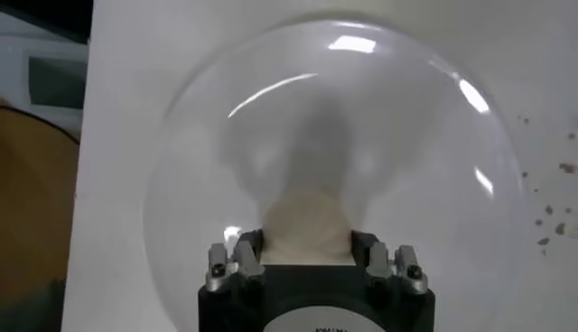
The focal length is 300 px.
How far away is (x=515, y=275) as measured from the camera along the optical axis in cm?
26.1

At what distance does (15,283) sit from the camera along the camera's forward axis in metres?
1.035

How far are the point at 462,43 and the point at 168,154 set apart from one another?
0.275m

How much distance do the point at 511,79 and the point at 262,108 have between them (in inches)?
8.91

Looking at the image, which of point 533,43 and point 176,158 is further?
point 533,43

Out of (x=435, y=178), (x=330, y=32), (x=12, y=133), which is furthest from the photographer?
(x=12, y=133)

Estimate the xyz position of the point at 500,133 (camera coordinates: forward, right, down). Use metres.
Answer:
(0.246, 0.173, -0.030)

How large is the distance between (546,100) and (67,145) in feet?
4.127

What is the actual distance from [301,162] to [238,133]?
0.195ft

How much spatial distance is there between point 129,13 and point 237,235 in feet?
0.727

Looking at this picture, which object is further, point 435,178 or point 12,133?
point 12,133

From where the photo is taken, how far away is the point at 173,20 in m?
0.268

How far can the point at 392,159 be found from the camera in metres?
0.263

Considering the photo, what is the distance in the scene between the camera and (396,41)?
243 millimetres

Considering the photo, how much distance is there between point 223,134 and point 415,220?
0.183 metres

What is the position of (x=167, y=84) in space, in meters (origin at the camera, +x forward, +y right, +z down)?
(0.268, -0.112, -0.076)

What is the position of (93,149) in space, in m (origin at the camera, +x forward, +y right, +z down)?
(0.267, -0.179, -0.018)

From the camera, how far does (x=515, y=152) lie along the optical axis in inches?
10.62

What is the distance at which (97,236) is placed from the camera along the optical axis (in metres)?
0.266

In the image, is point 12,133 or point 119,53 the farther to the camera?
point 12,133

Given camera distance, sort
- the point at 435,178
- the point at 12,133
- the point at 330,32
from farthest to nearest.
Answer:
the point at 12,133
the point at 435,178
the point at 330,32

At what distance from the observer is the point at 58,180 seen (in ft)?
3.374

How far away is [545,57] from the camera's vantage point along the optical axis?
268 millimetres
